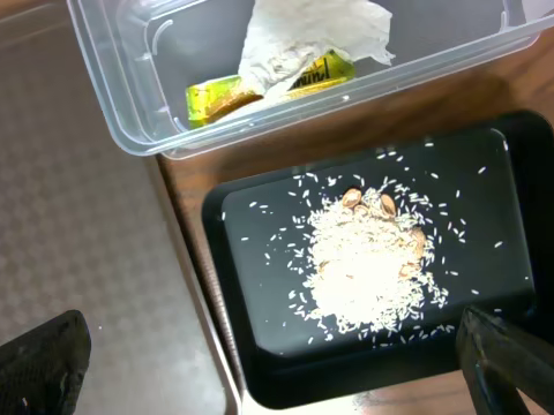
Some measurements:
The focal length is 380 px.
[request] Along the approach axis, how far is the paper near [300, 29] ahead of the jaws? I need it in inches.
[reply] ~9.6 inches
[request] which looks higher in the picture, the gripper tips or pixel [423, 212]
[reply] pixel [423, 212]
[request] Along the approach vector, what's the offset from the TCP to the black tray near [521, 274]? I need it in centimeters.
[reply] ~20.1 centimeters
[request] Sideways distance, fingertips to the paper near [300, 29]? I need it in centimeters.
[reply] 2.5 centimeters to the right
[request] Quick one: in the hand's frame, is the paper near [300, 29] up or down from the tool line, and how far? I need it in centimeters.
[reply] 7.6 centimeters up
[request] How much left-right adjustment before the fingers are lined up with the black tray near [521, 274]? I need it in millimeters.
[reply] 223 millimeters to the right
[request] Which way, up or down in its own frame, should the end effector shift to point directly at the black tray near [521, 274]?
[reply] down
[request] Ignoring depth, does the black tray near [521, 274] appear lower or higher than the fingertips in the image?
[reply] higher
